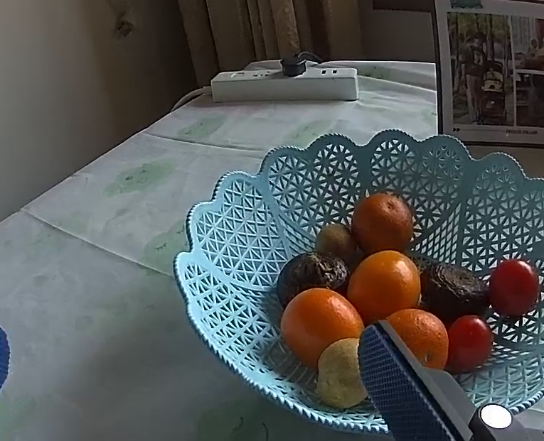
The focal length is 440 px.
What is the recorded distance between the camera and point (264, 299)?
23.5 cm

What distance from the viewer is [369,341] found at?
11.2cm

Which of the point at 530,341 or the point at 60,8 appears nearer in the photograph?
the point at 530,341

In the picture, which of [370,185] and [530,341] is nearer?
[530,341]

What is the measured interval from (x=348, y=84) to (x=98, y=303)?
388mm

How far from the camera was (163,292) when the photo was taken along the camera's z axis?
26.0 centimetres

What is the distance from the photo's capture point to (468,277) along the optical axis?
215 millimetres

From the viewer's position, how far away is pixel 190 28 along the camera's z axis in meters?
0.813

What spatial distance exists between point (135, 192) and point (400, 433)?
32.9cm

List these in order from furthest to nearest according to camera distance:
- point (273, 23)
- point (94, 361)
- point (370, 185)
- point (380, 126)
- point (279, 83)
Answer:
point (273, 23), point (279, 83), point (380, 126), point (370, 185), point (94, 361)

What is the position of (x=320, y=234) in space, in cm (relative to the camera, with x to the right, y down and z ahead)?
(2.9, 0.8, 25.9)

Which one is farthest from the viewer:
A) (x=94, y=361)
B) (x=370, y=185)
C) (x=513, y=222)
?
(x=370, y=185)

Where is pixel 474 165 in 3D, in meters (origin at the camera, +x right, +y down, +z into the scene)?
(0.135, -0.034, 0.263)

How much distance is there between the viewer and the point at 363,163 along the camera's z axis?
29.3 centimetres

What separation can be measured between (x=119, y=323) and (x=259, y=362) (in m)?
0.100

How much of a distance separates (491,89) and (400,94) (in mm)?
152

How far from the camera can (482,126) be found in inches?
15.11

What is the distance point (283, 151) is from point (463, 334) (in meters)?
0.160

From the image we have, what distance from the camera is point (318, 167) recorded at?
29.1 centimetres

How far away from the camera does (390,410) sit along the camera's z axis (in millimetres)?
95

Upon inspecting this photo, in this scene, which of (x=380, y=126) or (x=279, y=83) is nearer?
(x=380, y=126)

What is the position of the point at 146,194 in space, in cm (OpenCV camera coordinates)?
(-10.8, -2.3, 36.6)

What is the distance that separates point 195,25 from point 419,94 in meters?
0.515
